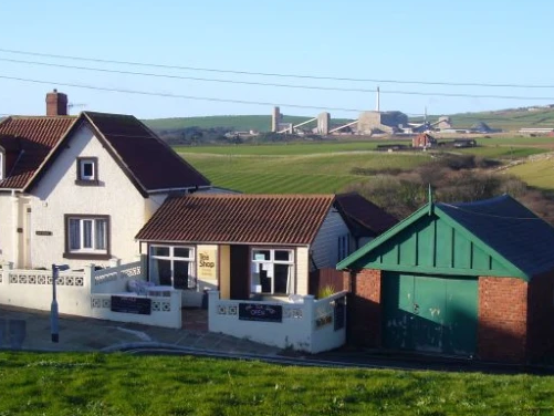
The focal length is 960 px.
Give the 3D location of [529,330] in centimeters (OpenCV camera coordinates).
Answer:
(663, 321, 2504)

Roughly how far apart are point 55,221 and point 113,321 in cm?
732

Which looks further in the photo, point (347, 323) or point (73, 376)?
point (347, 323)

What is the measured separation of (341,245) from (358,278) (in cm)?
565

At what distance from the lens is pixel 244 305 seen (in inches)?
1052

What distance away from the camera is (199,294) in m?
31.5

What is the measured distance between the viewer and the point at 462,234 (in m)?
25.6

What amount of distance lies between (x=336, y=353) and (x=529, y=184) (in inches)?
1669

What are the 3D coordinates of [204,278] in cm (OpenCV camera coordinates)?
(-240, 231, 3137)

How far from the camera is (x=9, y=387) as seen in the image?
12.9 metres

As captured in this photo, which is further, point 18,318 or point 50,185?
point 50,185

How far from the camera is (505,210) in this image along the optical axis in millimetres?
30541

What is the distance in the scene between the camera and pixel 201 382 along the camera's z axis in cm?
1365

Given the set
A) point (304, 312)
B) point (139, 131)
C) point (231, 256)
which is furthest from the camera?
point (139, 131)

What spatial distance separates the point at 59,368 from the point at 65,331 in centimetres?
1252

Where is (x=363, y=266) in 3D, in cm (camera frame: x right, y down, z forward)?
(246, 165, 2718)

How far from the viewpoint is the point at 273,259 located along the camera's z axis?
30.4 metres

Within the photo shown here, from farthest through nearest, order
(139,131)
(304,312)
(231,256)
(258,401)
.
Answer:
1. (139,131)
2. (231,256)
3. (304,312)
4. (258,401)

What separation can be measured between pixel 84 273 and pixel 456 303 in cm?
1148

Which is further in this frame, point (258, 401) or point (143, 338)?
point (143, 338)

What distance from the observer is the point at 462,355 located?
85.0 feet

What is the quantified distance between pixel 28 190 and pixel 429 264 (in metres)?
15.8

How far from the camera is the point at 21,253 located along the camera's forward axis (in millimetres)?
35303
